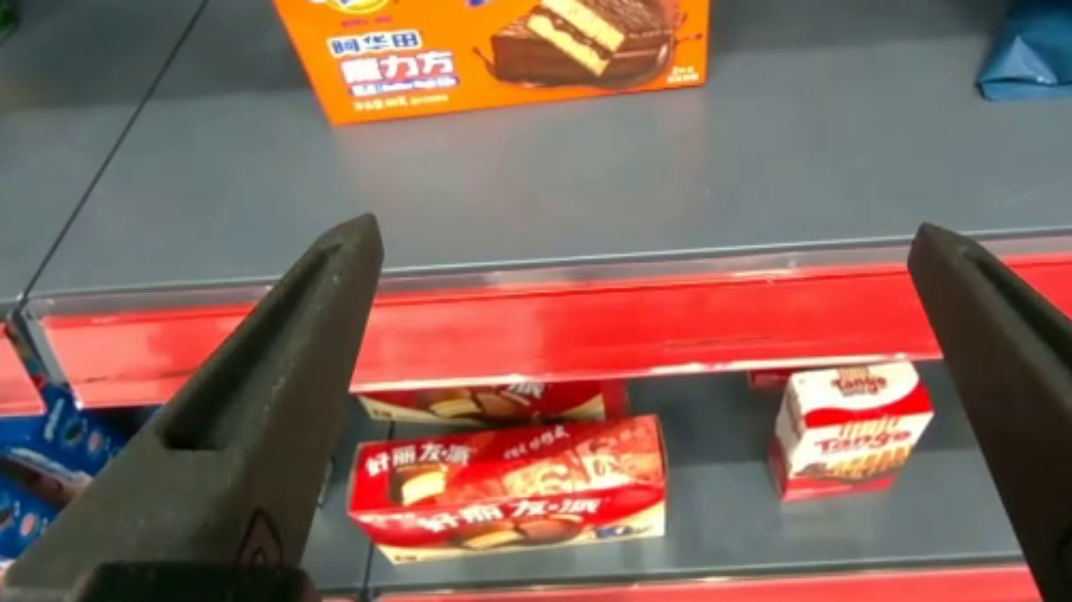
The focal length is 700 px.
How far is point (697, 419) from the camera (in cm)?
66.4
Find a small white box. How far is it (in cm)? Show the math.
Pixel: (850, 421)
Opposite edges: (775, 438), (933, 410)
Span in the image = √((933 - 775)² + (438 - 410)²) = 160 px
Actual span ≈ 12.4 cm
Distance = focal length · actual span / span in the image = 700 · 12.4 / 160 = 54.2 cm
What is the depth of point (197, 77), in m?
0.360
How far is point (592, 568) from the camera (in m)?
0.596
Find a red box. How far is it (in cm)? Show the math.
Pixel: (507, 487)
Opposite edges: (348, 506), (665, 475)
Span in the image = √((665 - 348)² + (506 - 475)²) = 319 px
Actual span ≈ 24.0 cm
Distance = focal length · actual span / span in the image = 700 · 24.0 / 319 = 52.7 cm
